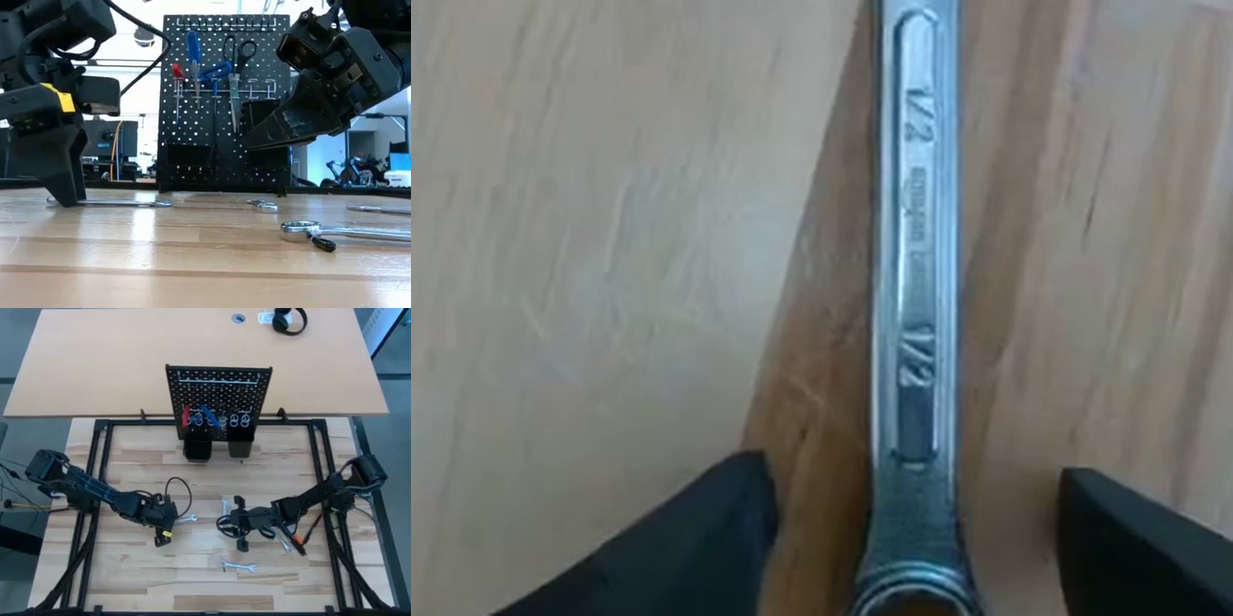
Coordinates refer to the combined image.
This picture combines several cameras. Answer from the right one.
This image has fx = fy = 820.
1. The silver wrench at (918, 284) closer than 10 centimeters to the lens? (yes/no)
Yes
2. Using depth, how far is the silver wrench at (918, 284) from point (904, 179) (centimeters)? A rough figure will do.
1
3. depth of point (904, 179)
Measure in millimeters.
86
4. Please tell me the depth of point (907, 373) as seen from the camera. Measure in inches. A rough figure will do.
3
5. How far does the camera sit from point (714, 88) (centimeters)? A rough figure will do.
9
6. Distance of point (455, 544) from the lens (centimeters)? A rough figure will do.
9
